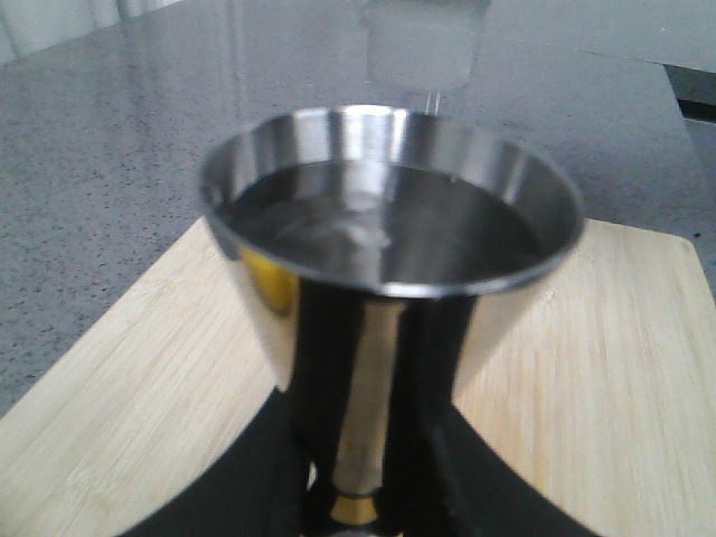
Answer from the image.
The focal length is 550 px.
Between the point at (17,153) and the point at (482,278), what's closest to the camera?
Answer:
the point at (482,278)
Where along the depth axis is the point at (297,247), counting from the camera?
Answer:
8.5 centimeters
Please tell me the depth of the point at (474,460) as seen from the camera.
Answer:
7.7 centimeters
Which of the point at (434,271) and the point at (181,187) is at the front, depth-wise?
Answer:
the point at (434,271)
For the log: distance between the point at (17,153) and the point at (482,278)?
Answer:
41.1 centimeters
